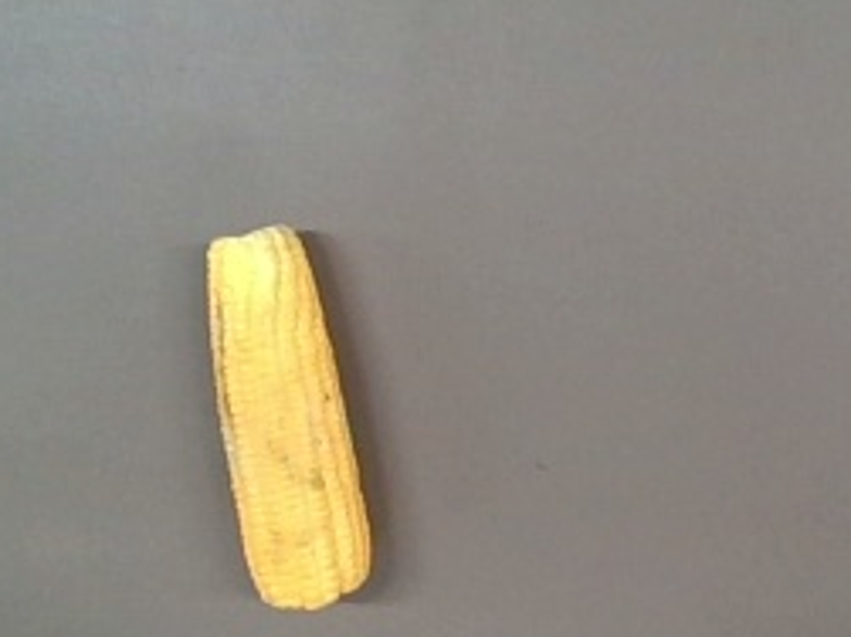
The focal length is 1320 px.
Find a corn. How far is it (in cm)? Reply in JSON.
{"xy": [279, 404], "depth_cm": 51.8}
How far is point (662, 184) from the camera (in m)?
0.538
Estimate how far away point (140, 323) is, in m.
0.559
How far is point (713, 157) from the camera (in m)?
0.535
